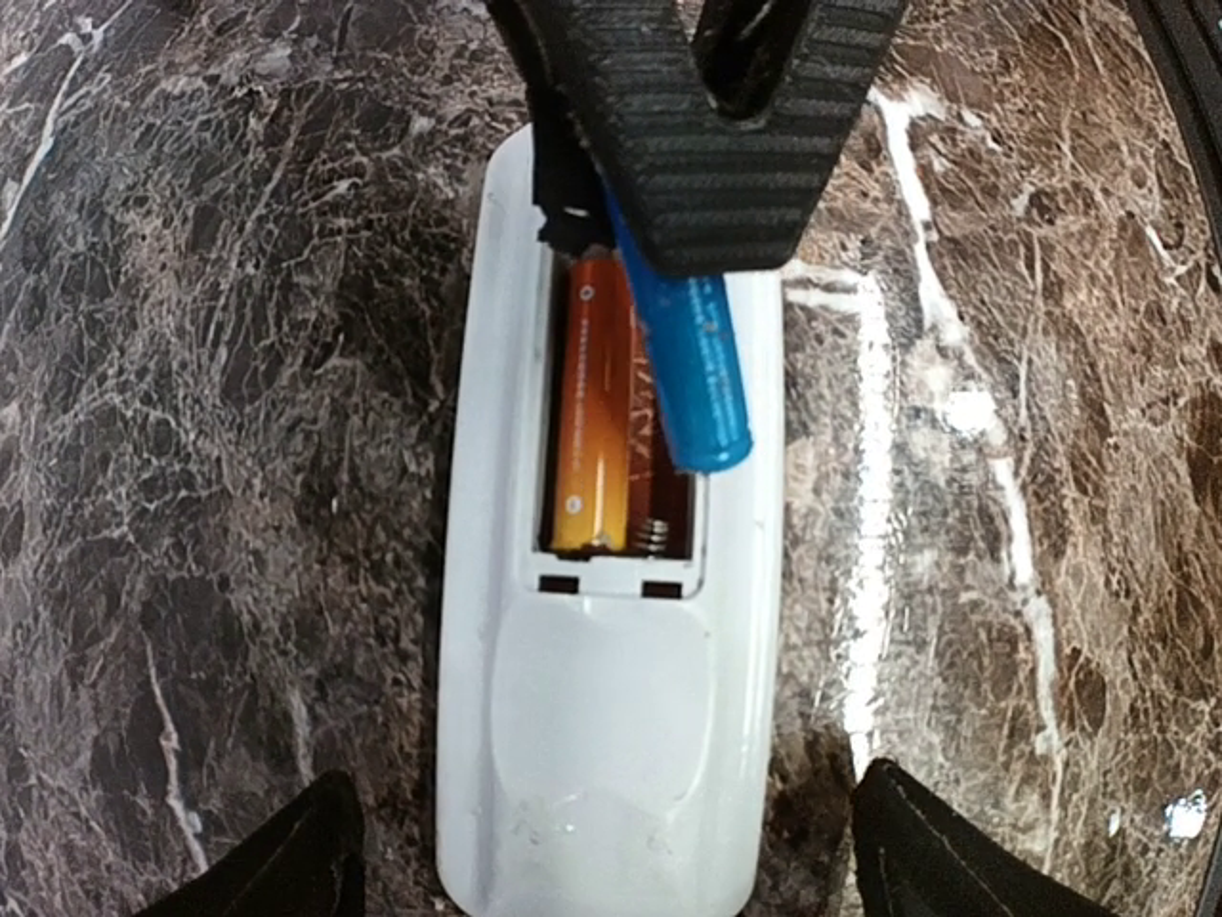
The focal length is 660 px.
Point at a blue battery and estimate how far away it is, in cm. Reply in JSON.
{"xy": [680, 310], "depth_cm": 6.4}
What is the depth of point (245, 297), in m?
0.12
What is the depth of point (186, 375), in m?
0.11
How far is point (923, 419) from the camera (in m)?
0.11
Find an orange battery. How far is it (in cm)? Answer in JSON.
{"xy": [596, 383], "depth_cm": 9.1}
